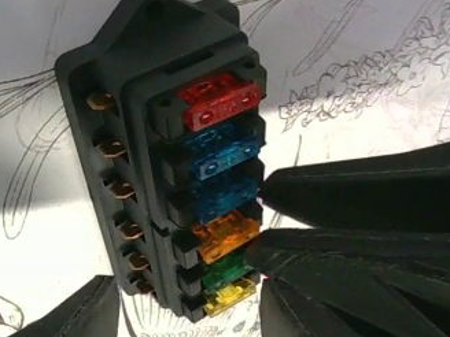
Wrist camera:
To grasp the yellow fuse at pixel <242, 288>, the jaws have to slide right.
With respect to the fingers, the red fuse at pixel <217, 97> is located on the right.
The forward offset of the fuse box at pixel <162, 93> from the gripper's fingertips along the gripper's pointing direction is 2 centimetres.
